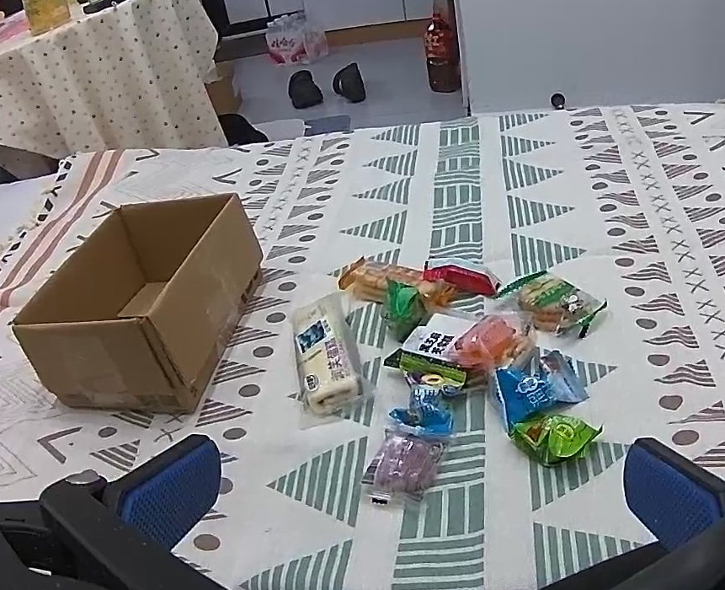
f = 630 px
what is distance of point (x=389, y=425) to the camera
The depth of point (x=389, y=425) is 0.454 meters.

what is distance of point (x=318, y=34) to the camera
The depth of point (x=318, y=34) is 2.744 meters.

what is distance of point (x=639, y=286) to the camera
The depth of point (x=639, y=286) is 0.523 meters.

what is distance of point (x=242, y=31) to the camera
The depth of point (x=242, y=31) is 3.501 meters.

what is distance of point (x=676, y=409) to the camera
The depth of point (x=676, y=409) is 0.400 meters.

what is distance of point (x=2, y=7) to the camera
The depth of point (x=2, y=7) is 1.265 meters.

